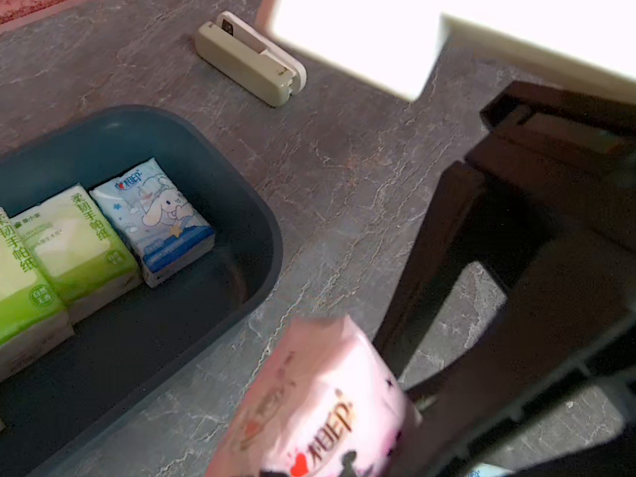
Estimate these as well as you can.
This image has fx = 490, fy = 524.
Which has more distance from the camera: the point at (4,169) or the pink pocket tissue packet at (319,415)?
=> The point at (4,169) is farther.
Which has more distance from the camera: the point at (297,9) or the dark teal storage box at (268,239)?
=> The dark teal storage box at (268,239) is farther.
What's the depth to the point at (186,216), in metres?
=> Its depth is about 0.325m.
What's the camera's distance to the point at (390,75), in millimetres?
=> That's 82mm.
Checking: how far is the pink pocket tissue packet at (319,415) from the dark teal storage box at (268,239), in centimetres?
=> That's roughly 20.3cm.
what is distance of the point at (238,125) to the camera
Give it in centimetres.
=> Close to 42.1cm.
